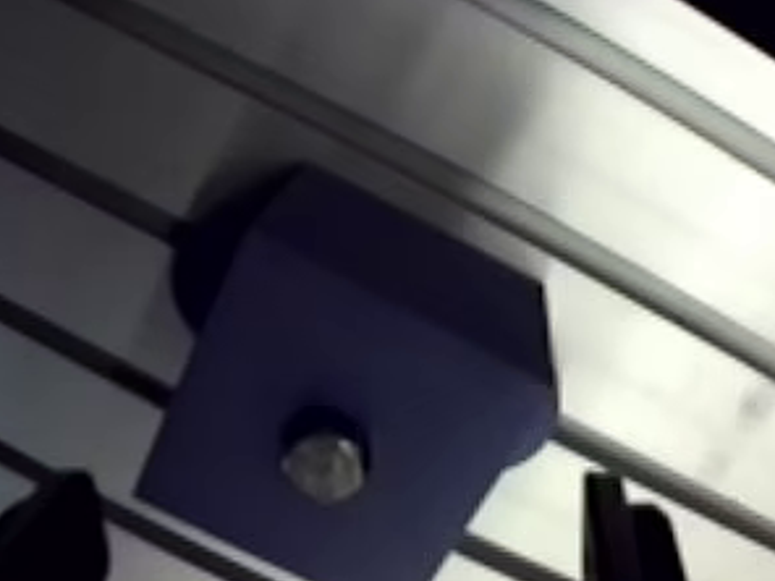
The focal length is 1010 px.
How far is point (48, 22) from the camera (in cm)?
24.7
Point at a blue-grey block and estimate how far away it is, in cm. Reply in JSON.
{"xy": [375, 323], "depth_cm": 21.0}
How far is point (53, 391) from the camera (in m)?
0.294
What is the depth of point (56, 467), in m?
0.305
